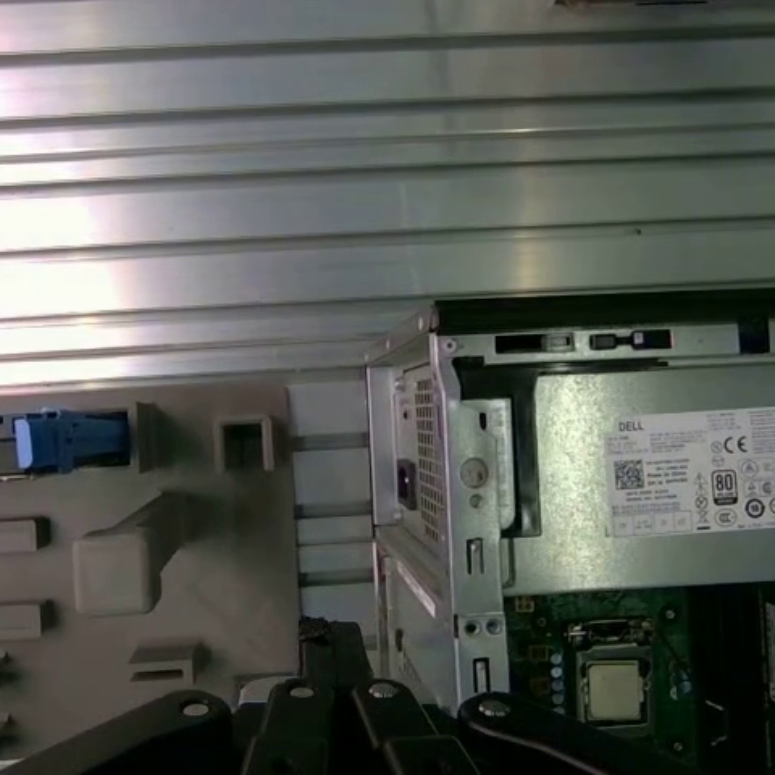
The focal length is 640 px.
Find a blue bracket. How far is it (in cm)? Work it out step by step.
Pixel: (57, 443)
Opposite edges: (71, 412), (71, 470)
Size in pixels = 470 − 412 = 58 px
Actual size ≈ 2.3 cm
Distance from the camera = focal length × actual size / size in pixels = 640 × 2.3 / 58 = 25.4 cm
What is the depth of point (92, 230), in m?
0.379
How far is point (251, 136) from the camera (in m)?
0.383
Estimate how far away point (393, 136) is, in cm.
38.5
